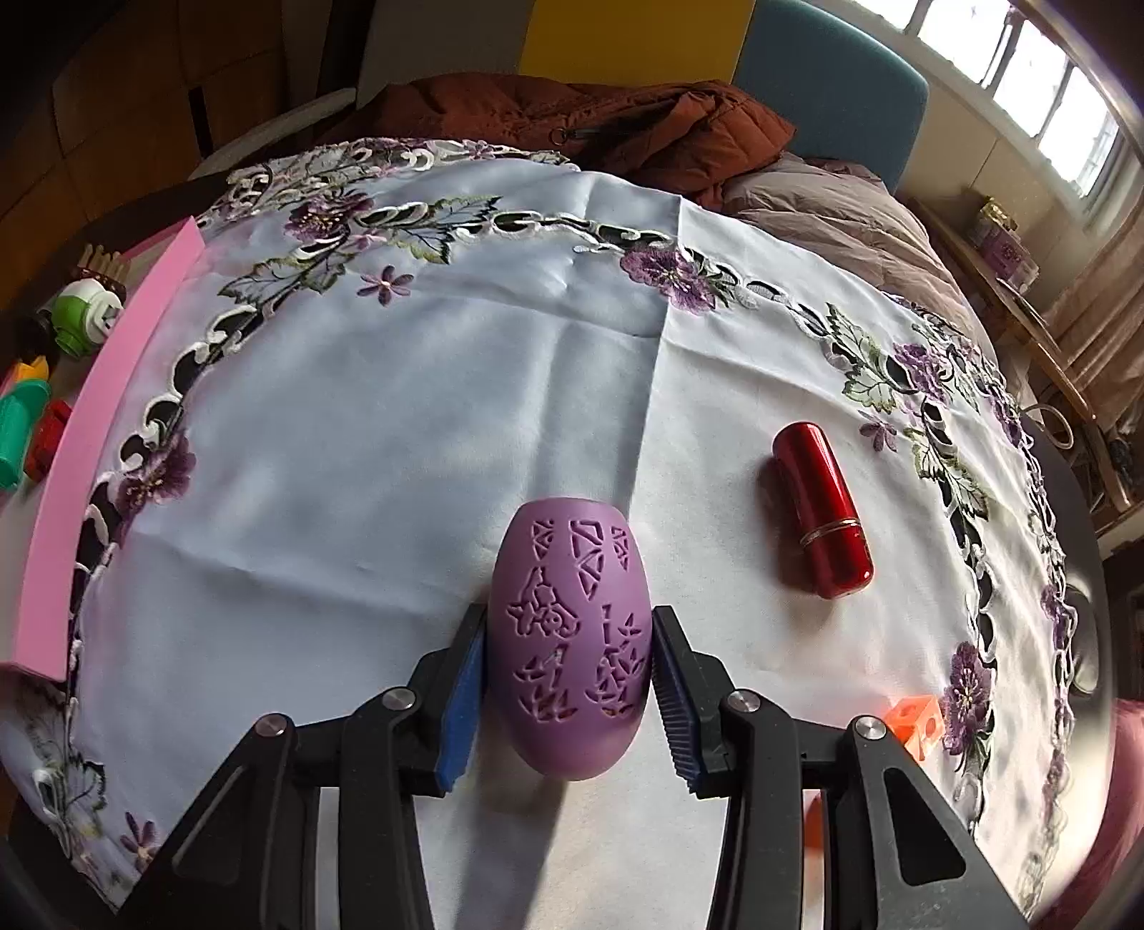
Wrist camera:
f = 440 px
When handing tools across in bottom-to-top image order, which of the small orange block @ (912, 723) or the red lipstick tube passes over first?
The small orange block
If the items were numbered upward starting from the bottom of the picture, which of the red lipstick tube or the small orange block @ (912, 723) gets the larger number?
The red lipstick tube
